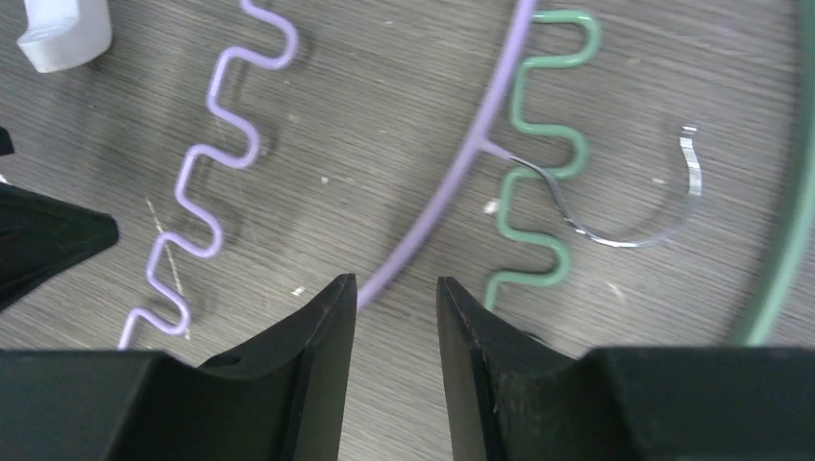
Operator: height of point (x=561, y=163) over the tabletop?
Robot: 0.0 centimetres
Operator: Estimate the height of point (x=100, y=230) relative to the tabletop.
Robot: 5.4 centimetres
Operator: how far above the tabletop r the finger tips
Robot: 4.9 centimetres
